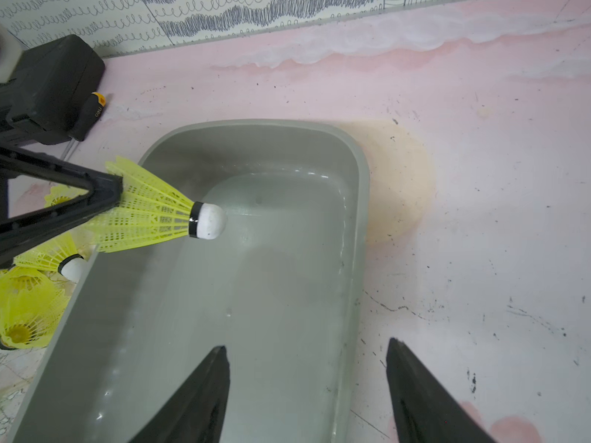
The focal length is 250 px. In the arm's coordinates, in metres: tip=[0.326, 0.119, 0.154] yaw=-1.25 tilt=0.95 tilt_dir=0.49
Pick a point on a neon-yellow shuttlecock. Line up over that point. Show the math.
Neon-yellow shuttlecock: at (31, 311)
Where the gripper would land: (341, 353)
Gap right in the image ≈ -0.360 m
Gap up in the image ≈ 0.036 m
Image right, in the arm's axes = (cos(yaw), sin(yaw)) = (cos(-1.25), sin(-1.25)) = (0.315, -0.949)
Image up, in the arm's axes = (-sin(yaw), cos(yaw)) = (0.949, 0.315)
Move = gap right × image right + gap up × image up = -0.360 × (0.315, -0.949) + 0.036 × (0.949, 0.315) = (-0.079, 0.353) m
New position = tip + move = (0.326, 0.119) + (-0.079, 0.353) = (0.247, 0.472) m
Distance to move = √((-0.079)² + 0.353²) = 0.362 m
Lined up before moving (within 0.02 m)? 0.362 ≥ 0.02, so no
